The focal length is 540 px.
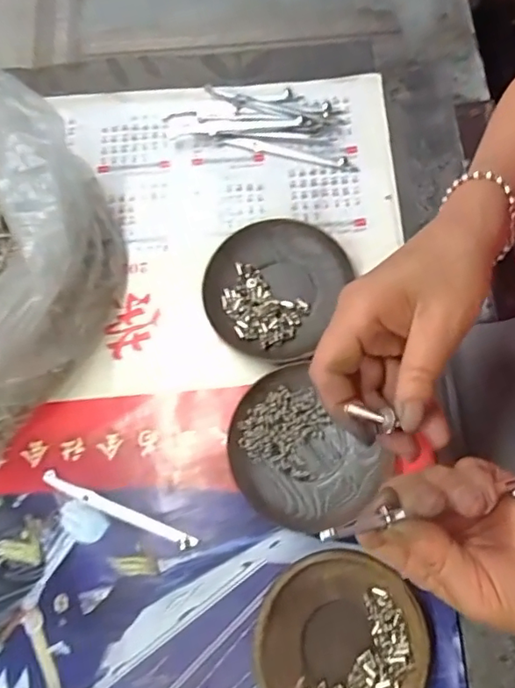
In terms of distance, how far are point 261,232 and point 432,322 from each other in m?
0.216

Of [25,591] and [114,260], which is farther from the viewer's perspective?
[114,260]

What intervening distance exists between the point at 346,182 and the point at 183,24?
0.230m

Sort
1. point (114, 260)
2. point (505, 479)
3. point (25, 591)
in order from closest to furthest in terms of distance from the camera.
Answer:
point (505, 479) < point (25, 591) < point (114, 260)

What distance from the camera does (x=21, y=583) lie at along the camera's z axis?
0.403 m

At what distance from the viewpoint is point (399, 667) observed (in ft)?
1.111

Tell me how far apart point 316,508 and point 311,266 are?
0.603ft

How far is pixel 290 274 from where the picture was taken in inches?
16.93

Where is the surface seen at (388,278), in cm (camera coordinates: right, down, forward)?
(6.9, -3.3, 26.6)

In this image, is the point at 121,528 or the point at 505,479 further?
the point at 121,528

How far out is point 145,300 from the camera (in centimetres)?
45.3

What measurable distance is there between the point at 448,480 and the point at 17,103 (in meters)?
0.399

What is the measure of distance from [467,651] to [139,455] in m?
0.265

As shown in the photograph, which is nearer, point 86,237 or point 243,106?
point 86,237

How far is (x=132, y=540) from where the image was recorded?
0.401 m

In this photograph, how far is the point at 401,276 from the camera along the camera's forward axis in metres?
0.264

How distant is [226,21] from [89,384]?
1.190 feet

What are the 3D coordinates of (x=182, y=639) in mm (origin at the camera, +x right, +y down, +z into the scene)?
(-45, 199, 377)

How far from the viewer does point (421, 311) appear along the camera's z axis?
0.257 m

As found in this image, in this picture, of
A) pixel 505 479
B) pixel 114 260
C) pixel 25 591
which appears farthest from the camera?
pixel 114 260

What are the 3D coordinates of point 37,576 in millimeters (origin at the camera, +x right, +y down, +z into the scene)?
(-145, 161, 403)

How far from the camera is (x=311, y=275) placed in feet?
1.397

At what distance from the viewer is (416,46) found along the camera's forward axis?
0.480 m
